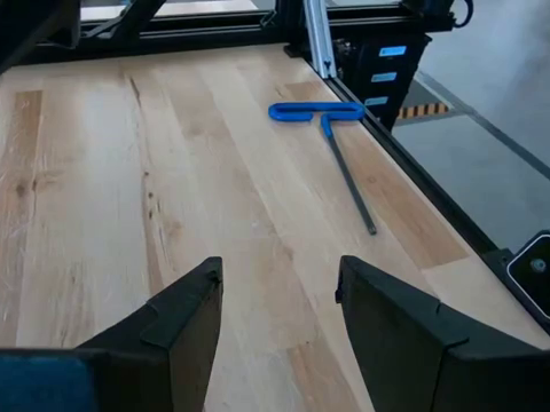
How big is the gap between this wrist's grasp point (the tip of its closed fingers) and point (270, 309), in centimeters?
13.8

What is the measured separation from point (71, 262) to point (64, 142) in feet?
0.468

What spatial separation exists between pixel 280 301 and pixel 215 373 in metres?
0.061

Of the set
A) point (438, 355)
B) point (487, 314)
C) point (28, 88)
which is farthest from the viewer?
point (28, 88)

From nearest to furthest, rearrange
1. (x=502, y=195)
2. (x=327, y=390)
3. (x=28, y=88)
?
(x=327, y=390) < (x=28, y=88) < (x=502, y=195)

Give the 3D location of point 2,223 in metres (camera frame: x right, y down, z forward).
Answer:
(-0.202, 0.013, 0.262)

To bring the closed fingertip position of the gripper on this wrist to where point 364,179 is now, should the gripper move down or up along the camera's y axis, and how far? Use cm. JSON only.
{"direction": "up", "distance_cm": 4.4}

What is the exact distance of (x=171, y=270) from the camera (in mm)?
250

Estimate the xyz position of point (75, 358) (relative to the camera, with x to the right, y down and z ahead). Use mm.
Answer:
(-19, 14, 34)

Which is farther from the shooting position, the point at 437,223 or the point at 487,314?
the point at 437,223

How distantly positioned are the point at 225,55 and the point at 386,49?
25.9cm

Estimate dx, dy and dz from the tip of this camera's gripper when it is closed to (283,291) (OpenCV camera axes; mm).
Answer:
(2, 37, 140)

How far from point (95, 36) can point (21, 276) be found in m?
0.324

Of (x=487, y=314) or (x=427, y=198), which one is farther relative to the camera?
(x=427, y=198)

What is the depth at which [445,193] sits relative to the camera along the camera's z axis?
0.333m

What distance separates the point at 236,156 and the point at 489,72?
2500 mm

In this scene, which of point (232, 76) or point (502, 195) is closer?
point (232, 76)

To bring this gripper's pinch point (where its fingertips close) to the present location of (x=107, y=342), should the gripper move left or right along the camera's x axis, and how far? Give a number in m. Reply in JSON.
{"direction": "left", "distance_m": 0.030}

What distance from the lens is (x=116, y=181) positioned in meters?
0.304

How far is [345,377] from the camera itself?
215mm

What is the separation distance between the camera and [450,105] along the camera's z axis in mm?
1996

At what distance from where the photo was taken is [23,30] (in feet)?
0.505

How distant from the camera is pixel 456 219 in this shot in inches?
12.31

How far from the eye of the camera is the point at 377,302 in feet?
0.269

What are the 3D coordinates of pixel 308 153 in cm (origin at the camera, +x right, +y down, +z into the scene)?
(3.2, -4.9, 35.6)

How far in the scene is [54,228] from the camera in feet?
0.867

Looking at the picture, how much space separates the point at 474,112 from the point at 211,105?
1.955 meters
